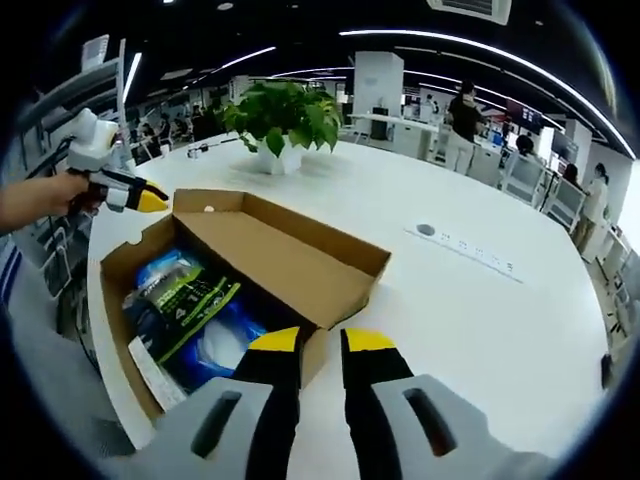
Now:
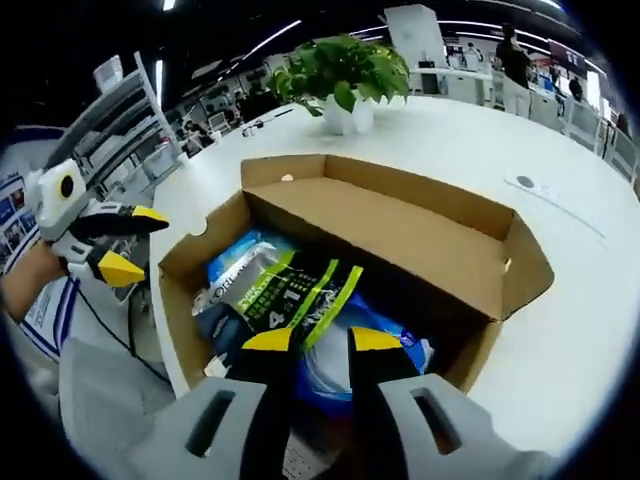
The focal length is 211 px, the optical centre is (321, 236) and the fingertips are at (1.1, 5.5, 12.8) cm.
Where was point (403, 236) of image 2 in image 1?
[277, 266]
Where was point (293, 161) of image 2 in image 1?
[216, 195]
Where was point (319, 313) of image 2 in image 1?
[207, 311]
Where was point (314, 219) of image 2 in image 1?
[215, 246]
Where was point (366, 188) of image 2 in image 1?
[270, 225]
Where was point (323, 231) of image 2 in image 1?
[219, 256]
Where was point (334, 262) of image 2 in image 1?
[224, 279]
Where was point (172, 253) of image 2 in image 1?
[112, 255]
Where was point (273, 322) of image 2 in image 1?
[178, 315]
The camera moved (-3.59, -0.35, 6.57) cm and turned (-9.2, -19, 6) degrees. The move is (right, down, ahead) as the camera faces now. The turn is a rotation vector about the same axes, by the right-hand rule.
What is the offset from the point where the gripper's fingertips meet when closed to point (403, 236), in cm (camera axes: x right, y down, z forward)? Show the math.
Match in image 1: (277, 266)
Lens distortion: too large to triangulate
Depth by eye ~ 15.8 cm
Right of the camera ~ 6.5 cm
Down from the camera ~ 0.0 cm
From the fingertips = (right, down, depth) - fingertips = (6.5, 0.0, 15.8) - (1.1, 5.5, 12.8) = (5.4, -5.5, 3.0) cm
Between the fingers? no
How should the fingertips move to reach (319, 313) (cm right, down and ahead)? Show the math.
Match in image 1: (207, 311)
Lens distortion: too large to triangulate
Depth by eye ~ 13.3 cm
Right of the camera ~ -0.1 cm
Down from the camera ~ 5.1 cm
From the fingertips = (right, down, depth) - fingertips = (-0.1, 5.1, 13.3) - (1.1, 5.5, 12.8) = (-1.2, -0.4, 0.5) cm
Between the fingers? maybe
